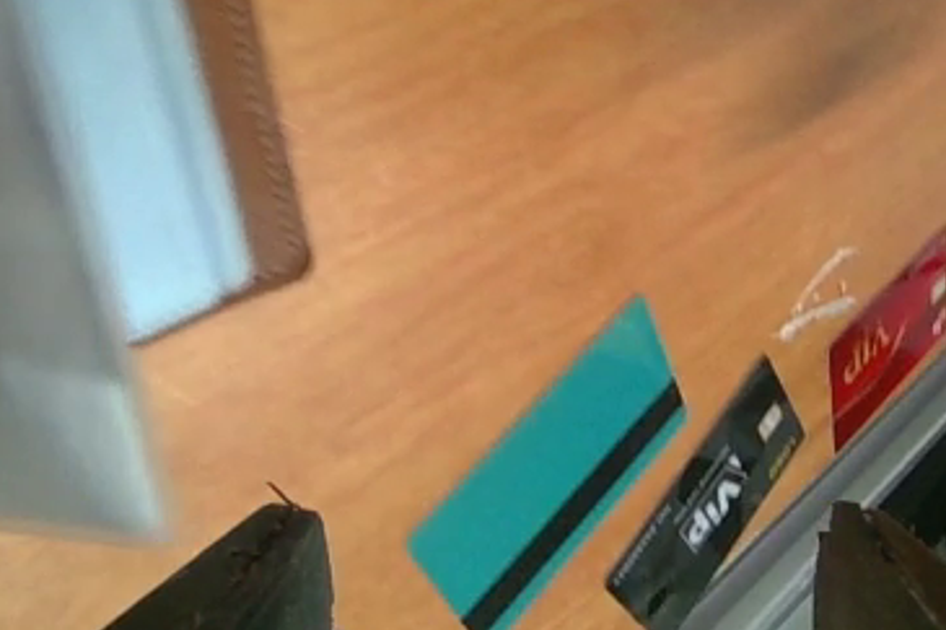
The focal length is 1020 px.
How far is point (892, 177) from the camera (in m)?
0.342
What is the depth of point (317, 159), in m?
0.183
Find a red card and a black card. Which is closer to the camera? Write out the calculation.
Red card: pixel (898, 327), depth ~ 38.0 cm
Black card: pixel (662, 574), depth ~ 30.8 cm
Depths: 30.8 < 38.0
Closer to the camera: black card
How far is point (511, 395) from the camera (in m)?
0.238
